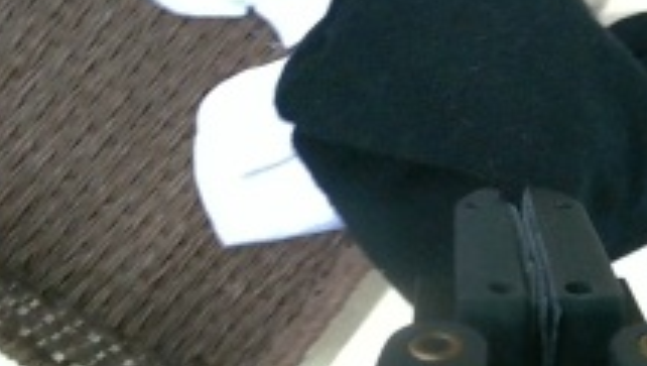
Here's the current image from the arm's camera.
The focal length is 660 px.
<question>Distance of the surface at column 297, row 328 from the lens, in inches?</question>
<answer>approx. 15.1 inches</answer>
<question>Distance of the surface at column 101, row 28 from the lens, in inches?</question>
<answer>approx. 14.8 inches</answer>
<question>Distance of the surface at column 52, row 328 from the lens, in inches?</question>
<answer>approx. 14.6 inches</answer>
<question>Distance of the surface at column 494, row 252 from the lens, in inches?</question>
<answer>approx. 3.6 inches</answer>
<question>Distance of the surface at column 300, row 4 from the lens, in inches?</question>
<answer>approx. 13.5 inches</answer>
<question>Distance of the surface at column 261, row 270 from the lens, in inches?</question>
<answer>approx. 15.1 inches</answer>
